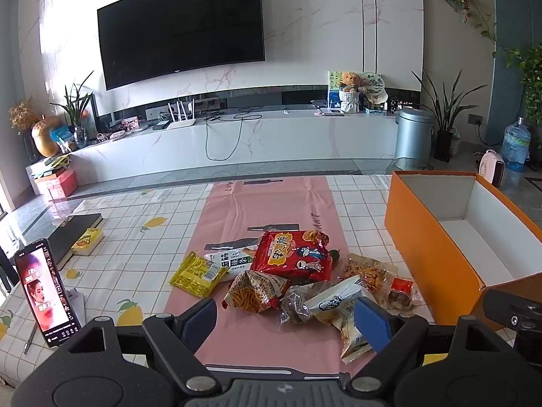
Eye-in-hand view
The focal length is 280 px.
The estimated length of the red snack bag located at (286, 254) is 11.7cm.
